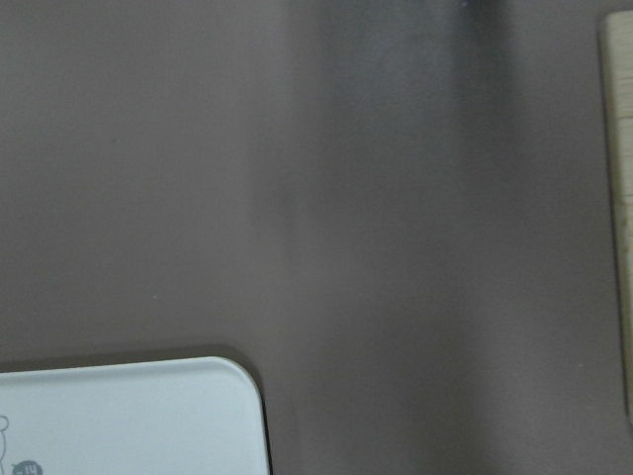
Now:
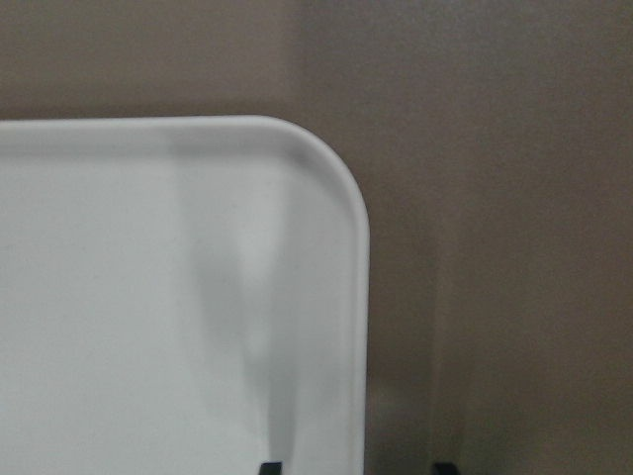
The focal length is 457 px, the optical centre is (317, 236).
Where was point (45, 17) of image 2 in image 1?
[126, 300]
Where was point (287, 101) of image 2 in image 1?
[239, 333]
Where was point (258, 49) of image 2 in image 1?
[224, 311]
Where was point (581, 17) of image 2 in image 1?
[352, 293]
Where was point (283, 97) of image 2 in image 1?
[237, 331]
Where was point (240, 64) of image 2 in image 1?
[217, 318]
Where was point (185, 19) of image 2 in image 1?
[191, 299]
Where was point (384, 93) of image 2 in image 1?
[280, 327]
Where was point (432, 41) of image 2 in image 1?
[296, 305]
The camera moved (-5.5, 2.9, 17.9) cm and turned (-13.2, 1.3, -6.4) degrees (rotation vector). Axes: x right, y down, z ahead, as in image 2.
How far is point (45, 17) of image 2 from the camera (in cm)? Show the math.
Same point in image 1: (126, 300)
Lens distortion: small
Corrected for the turn = (126, 300) rotated by (13.2, -1.3, 6.4) degrees = (114, 172)
Shift in y = 172 - 17 = 155 px
Pixels from centre = 172 - 236 = -64 px
Depth = (focal length · move down - pixels from centre · move ahead) / shift = (457 · 2.9 - (-64) · 17.9) / 155 = (1325.3 - (-1145.6)) / 155 = 2470.9 / 155 = 15.9 cm
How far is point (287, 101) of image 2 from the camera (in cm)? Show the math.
Same point in image 1: (239, 333)
Lens distortion: small
Corrected for the turn = (239, 333) rotated by (13.2, -1.3, 6.4) degrees = (226, 217)
Shift in y = 217 - 101 = 116 px
Pixels from centre = 217 - 236 = -19 px
Depth = (focal length · move down - pixels from centre · move ahead) / shift = (457 · 2.9 - (-19) · 17.9) / 116 = (1325.3 - (-340.1)) / 116 = 1665.4 / 116 = 14.4 cm
